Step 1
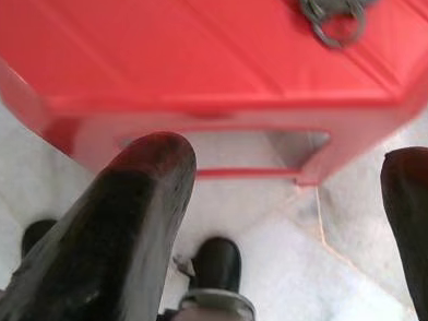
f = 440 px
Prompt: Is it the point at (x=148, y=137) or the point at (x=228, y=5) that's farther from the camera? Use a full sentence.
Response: Given the point at (x=148, y=137) and the point at (x=228, y=5), the farther one from the lens is the point at (x=228, y=5).

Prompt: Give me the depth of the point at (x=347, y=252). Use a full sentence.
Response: The depth at the point at (x=347, y=252) is 66.5 centimetres.

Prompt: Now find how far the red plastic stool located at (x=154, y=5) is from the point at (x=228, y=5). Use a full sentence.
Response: The real-world distance between the point at (x=228, y=5) and the red plastic stool located at (x=154, y=5) is approximately 4.1 centimetres.

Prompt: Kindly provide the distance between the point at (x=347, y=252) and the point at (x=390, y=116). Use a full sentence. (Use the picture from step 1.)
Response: The actual distance between the point at (x=347, y=252) and the point at (x=390, y=116) is close to 45.0 centimetres.

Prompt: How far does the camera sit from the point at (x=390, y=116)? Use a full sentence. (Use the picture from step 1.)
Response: From where the picture was taken, the point at (x=390, y=116) is about 25.9 centimetres away.

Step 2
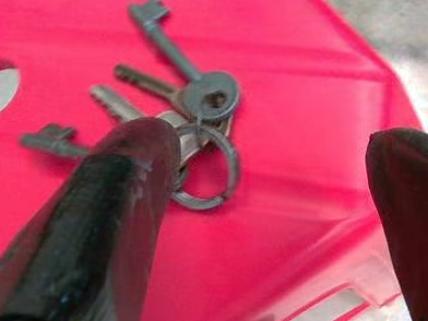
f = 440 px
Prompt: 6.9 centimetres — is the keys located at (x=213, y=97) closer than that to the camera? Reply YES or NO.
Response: NO.

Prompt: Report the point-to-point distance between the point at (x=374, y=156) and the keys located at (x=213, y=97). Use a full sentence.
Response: The real-world distance between the point at (x=374, y=156) and the keys located at (x=213, y=97) is approximately 7.7 centimetres.

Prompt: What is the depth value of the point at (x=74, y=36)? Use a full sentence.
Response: The point at (x=74, y=36) has a depth from the camera of 19.4 centimetres.

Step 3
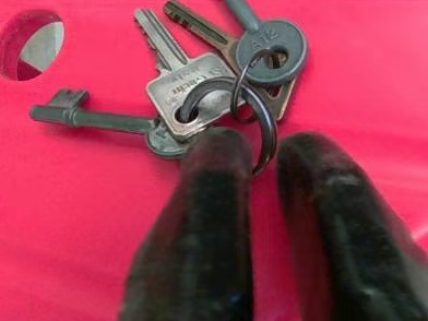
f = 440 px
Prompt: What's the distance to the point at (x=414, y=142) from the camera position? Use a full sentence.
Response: The distance from the camera to the point at (x=414, y=142) is 10.8 centimetres.

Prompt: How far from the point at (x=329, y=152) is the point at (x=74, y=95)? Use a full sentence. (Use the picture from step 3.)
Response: The actual distance between the point at (x=74, y=95) and the point at (x=329, y=152) is close to 8.8 centimetres.

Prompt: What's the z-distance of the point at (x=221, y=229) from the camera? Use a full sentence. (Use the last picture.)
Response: The camera is separated from the point at (x=221, y=229) by 6.5 centimetres.

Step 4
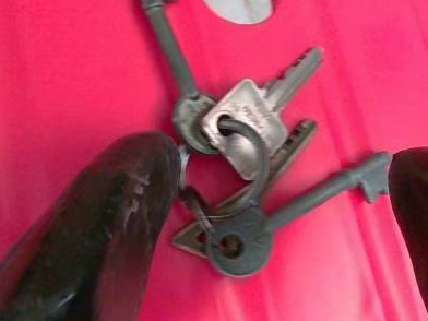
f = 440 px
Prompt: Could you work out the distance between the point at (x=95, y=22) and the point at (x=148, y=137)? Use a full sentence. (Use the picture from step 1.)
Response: The vector from the point at (x=95, y=22) to the point at (x=148, y=137) has a length of 16.9 centimetres.

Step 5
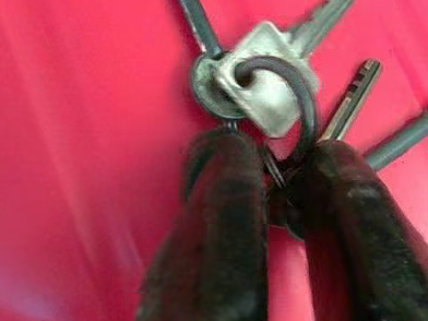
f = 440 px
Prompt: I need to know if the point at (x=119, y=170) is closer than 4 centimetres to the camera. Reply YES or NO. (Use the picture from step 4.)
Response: NO.

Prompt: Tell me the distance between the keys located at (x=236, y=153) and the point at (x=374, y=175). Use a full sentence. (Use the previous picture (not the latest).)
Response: The straight-line distance between the keys located at (x=236, y=153) and the point at (x=374, y=175) is 5.0 centimetres.

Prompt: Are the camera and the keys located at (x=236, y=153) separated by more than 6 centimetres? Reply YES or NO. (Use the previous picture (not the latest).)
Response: YES.

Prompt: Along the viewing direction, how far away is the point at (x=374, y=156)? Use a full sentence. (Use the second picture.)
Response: The picture puts the point at (x=374, y=156) at a depth of 9.7 centimetres.

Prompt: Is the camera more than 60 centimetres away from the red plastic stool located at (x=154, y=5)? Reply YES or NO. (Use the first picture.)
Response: NO.

